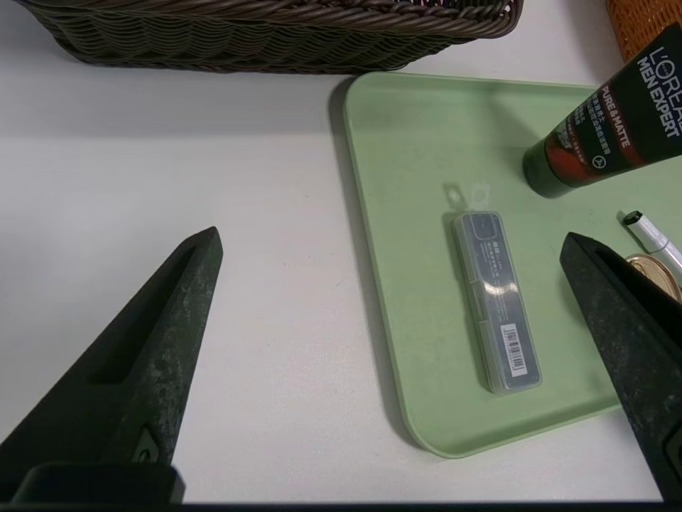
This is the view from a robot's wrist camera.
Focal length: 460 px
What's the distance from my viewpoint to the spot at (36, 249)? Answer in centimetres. Estimated at 24.5 cm.
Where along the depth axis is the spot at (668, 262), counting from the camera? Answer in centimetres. About 37.9 cm.
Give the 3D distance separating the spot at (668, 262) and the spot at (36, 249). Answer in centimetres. Somewhere around 46.1 cm.
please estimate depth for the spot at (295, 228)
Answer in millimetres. Somewhere near 295 mm.
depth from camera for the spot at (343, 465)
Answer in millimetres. Approximately 263 mm.
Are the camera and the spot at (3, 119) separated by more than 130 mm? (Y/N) Y
